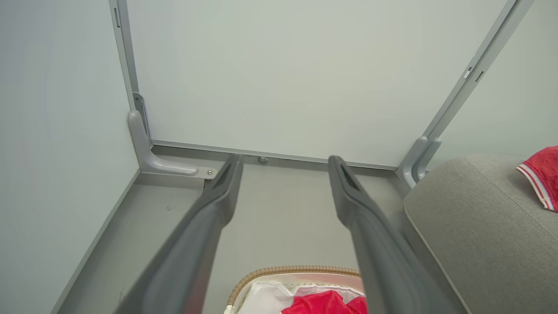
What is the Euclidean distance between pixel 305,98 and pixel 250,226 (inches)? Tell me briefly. roughly 16.0 in
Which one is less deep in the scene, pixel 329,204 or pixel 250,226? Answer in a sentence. Pixel 250,226 is nearer the lens.
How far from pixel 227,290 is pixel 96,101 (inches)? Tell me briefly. Around 18.1 in.
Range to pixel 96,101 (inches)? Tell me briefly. Roughly 14.3 in from the viewpoint.
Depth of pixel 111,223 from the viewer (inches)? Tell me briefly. About 20.4 in.
